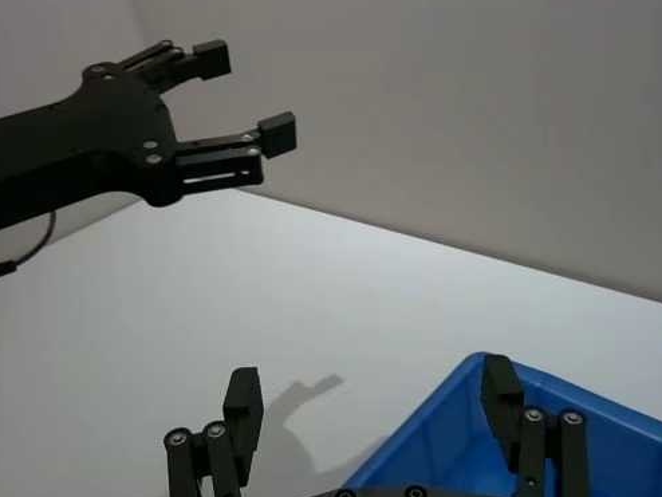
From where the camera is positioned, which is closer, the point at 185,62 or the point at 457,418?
the point at 185,62

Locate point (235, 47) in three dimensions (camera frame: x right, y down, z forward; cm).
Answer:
(-12.6, -26.6, 69.9)

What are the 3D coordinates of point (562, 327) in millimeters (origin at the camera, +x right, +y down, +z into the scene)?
(208, 71, 464)

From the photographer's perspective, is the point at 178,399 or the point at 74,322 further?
the point at 74,322

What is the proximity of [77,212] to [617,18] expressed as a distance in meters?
0.788

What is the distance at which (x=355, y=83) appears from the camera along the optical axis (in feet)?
1.952

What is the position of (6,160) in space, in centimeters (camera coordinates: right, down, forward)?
(-13.5, -3.7, 22.4)

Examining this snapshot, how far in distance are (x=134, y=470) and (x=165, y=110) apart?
32.0 centimetres

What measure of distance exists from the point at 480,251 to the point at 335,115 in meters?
0.237

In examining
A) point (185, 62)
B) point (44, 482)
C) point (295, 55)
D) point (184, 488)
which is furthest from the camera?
point (295, 55)

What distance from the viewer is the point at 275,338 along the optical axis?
0.543 metres

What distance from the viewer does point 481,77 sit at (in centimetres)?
48.8

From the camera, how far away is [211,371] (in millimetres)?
520

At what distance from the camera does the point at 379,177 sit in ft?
2.113

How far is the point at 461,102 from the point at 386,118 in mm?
100

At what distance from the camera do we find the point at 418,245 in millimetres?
613

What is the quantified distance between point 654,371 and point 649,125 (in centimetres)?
19.7

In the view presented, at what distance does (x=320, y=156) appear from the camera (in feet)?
2.285

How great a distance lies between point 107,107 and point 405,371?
0.328 m

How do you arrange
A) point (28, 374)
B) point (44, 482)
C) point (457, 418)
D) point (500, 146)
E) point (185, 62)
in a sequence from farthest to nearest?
point (28, 374) → point (500, 146) → point (44, 482) → point (457, 418) → point (185, 62)

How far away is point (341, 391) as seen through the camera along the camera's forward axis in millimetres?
467

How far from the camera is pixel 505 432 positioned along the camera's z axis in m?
0.149

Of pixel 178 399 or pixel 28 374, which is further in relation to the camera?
pixel 28 374
